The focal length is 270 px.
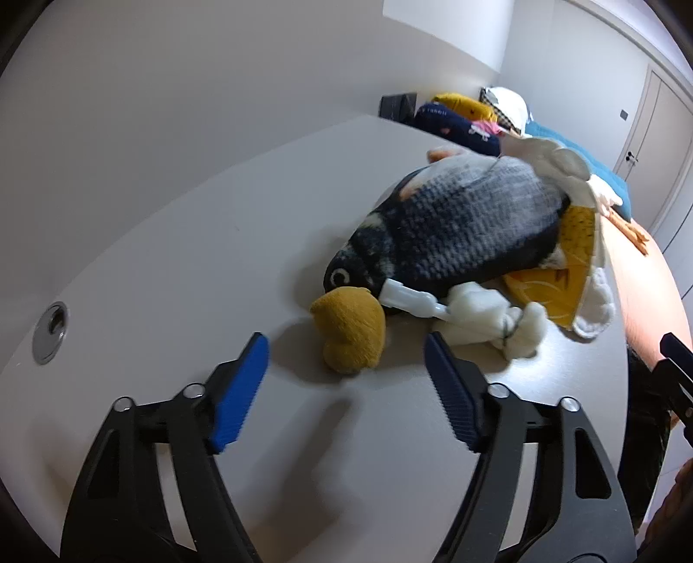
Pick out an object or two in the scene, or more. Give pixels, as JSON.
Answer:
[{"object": "round metal grommet", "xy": [51, 327]}, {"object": "wall switch", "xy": [624, 114]}]

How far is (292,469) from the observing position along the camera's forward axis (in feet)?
0.35

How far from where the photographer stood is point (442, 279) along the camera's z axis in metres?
0.14

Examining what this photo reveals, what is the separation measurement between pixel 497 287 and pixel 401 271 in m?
0.11

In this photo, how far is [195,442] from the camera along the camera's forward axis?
0.168 ft

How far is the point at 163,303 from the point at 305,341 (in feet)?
0.35

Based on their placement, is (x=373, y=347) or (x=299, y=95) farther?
(x=299, y=95)

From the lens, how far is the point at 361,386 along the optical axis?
14.0 cm

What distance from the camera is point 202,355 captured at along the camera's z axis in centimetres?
13.9

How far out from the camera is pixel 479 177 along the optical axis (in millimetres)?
141

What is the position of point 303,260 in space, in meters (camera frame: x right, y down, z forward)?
(-0.033, -0.012, 0.195)

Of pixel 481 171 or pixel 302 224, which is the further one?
pixel 302 224

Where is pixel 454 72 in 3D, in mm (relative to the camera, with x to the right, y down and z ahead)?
(381, -732, 696)

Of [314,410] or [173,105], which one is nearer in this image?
[314,410]

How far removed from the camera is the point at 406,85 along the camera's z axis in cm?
49.1

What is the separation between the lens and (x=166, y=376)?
0.12m

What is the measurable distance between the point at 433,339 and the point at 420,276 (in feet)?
0.14

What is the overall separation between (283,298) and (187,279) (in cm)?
7.7
